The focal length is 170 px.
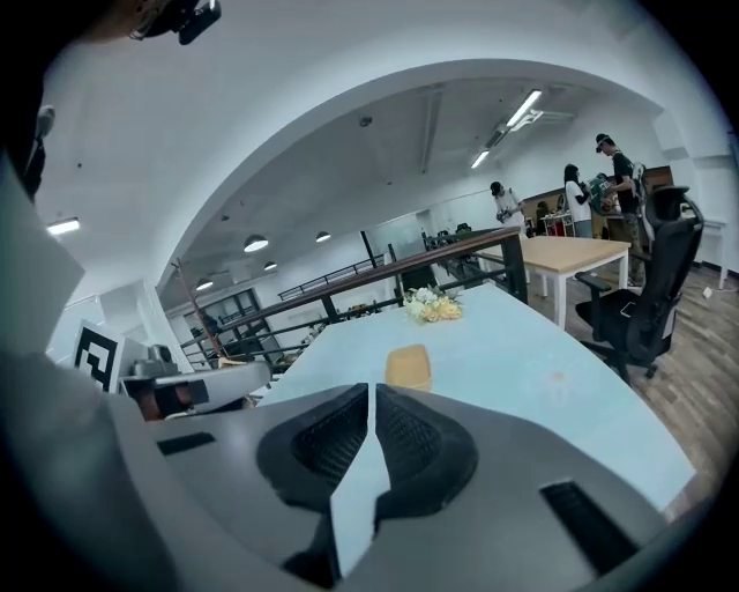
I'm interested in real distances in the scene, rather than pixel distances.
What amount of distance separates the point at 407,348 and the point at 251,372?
18.04 inches

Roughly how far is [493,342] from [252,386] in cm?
55.6

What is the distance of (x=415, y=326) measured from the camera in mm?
708

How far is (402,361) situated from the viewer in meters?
0.495

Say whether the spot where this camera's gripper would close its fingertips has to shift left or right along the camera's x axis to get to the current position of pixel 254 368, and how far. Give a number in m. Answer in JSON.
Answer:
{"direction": "left", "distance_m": 0.097}

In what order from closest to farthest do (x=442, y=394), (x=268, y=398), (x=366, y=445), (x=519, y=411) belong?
(x=519, y=411), (x=366, y=445), (x=442, y=394), (x=268, y=398)

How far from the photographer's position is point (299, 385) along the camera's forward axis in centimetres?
57.2

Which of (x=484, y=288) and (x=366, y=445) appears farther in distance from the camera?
(x=484, y=288)

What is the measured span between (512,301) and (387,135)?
14.292 ft

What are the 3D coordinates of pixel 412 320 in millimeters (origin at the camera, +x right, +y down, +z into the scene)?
(185, 101, 766)

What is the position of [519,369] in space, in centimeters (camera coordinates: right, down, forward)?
(34.2, 16.5, 31.7)

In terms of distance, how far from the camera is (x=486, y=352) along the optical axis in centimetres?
42.0

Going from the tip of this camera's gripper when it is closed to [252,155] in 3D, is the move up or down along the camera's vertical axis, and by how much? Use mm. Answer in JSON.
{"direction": "up", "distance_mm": 1120}

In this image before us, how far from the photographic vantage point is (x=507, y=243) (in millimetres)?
861

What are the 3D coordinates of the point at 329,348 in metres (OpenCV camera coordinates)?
(-0.195, 0.236, 0.789)

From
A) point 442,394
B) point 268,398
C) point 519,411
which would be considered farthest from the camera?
point 268,398

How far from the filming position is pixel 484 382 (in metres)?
0.336

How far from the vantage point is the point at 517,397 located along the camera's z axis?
0.855 ft

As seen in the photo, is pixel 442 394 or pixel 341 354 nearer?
pixel 442 394

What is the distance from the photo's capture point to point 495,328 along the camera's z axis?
0.489m

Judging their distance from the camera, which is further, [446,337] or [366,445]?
[446,337]

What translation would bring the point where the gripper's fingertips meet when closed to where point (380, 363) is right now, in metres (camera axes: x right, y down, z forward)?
(0.037, 0.162, 0.448)

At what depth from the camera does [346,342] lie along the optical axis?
0.790 m

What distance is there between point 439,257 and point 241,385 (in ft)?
3.356

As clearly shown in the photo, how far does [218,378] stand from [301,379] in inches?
22.41

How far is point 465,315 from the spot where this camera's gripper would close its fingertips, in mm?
656

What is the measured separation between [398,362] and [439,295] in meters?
0.360
